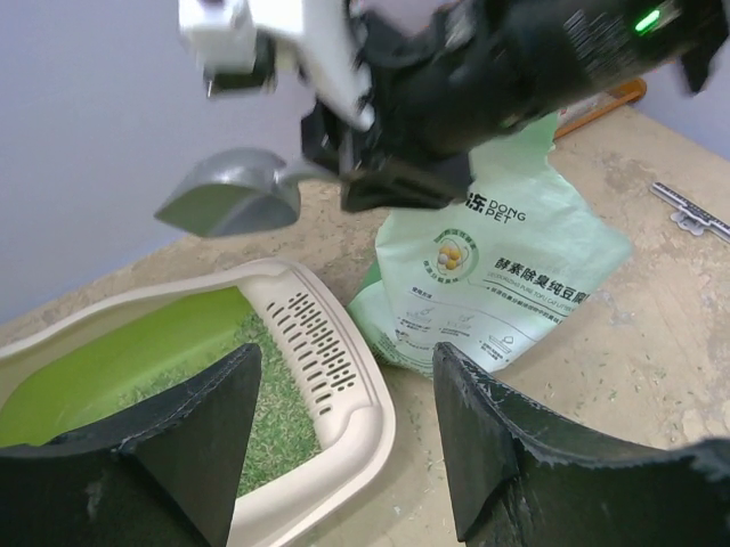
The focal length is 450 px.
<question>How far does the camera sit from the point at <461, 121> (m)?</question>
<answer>0.185 metres</answer>
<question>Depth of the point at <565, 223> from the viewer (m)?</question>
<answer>0.370 metres</answer>
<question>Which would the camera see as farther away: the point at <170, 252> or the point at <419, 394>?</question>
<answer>the point at <170, 252></answer>
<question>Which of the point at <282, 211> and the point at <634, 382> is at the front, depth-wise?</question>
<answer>the point at <282, 211></answer>
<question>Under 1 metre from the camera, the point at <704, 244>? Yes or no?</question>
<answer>yes</answer>
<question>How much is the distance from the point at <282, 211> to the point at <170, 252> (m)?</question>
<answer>0.383 metres</answer>
